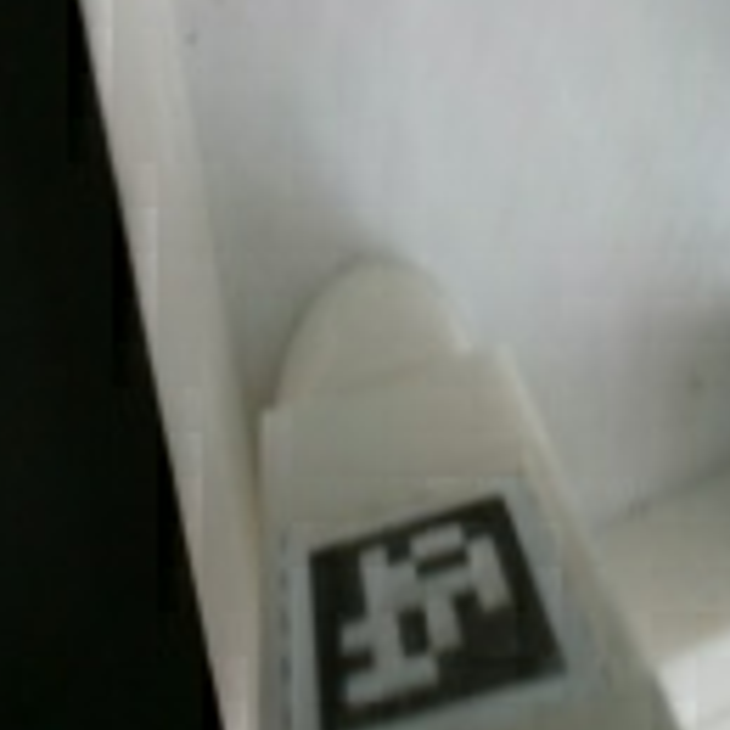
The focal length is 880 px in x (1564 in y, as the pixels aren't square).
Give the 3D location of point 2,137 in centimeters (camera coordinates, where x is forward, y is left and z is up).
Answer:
(12.8, 5.2, 1.9)

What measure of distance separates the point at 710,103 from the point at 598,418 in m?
0.032

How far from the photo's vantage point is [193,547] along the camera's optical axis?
11.5 cm

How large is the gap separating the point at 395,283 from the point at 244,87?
0.028m

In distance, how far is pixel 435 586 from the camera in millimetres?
77

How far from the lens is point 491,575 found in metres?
0.077

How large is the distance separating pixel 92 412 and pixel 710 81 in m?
0.099

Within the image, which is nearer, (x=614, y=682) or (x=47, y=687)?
(x=614, y=682)

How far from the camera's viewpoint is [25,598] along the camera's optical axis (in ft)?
0.463

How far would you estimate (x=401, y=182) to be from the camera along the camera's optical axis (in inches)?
5.30

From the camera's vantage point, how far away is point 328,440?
9.7 cm

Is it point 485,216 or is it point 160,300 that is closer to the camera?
point 160,300

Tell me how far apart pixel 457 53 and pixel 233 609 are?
0.056 meters

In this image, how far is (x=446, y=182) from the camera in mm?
135

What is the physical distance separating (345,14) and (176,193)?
3.0 cm

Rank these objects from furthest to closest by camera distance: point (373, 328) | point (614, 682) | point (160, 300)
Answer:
1. point (373, 328)
2. point (160, 300)
3. point (614, 682)

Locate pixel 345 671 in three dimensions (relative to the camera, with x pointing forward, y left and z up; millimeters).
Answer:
(72, 2, -14)

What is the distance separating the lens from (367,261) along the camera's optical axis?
13.6 centimetres

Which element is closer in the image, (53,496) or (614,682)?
(614,682)

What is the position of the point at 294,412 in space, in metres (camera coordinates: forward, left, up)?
(0.103, 0.008, -0.003)

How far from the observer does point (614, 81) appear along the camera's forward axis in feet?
0.443

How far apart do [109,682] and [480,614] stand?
0.295 feet

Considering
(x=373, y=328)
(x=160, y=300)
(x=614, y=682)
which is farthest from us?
(x=373, y=328)
